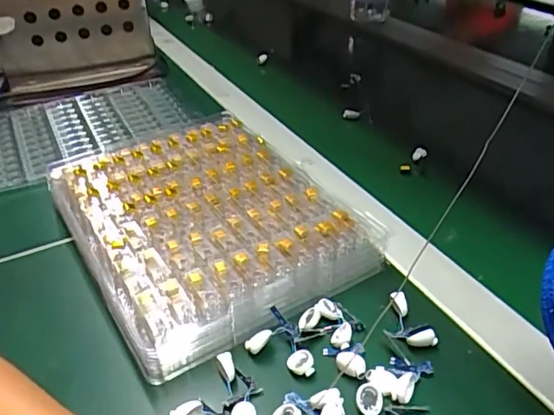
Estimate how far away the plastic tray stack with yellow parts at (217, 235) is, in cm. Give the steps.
Edges: (127, 346), (378, 221)
True size ≈ 23.5 cm
Size in the image = √((378 − 127)² + (346 − 221)²) = 280 px
Focal length ≈ 530 px
Depth = focal length × true size ÷ size in the image = 530 × 23.5 ÷ 280 = 44.5 cm
